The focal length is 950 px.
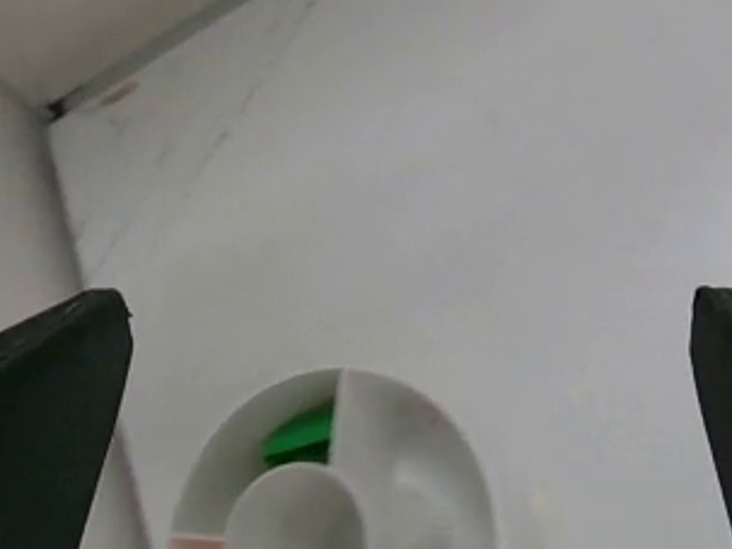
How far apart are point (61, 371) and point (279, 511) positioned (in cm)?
28.0

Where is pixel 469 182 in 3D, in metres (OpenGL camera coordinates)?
(0.057, 0.051, -0.514)

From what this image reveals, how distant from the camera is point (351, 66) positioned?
1.865 feet

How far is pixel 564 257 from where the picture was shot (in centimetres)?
47.9

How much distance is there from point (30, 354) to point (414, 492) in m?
0.338

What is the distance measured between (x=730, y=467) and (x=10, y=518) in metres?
0.093

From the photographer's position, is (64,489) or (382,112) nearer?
(64,489)

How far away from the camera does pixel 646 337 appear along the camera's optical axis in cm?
45.1

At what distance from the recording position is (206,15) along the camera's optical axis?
636mm

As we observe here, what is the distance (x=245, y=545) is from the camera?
385 millimetres

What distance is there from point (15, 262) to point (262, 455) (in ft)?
0.704

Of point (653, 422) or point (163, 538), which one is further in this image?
point (163, 538)

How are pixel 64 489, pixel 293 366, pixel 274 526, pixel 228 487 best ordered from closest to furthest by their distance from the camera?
pixel 64 489 < pixel 274 526 < pixel 228 487 < pixel 293 366

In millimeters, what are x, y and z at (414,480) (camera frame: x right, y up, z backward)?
(24, -96, -454)

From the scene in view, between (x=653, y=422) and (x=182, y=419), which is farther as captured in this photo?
(x=182, y=419)

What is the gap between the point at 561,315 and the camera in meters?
0.471

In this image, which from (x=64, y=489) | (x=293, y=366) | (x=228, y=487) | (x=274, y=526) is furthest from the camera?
(x=293, y=366)

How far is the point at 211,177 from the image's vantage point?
1.922 feet

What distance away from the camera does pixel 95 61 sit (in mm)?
659

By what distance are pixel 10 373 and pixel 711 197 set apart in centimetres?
40.5

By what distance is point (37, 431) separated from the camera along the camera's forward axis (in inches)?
4.91

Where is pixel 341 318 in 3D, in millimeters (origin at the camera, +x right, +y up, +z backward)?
(-12, -23, -521)

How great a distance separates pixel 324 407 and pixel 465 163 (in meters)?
0.161
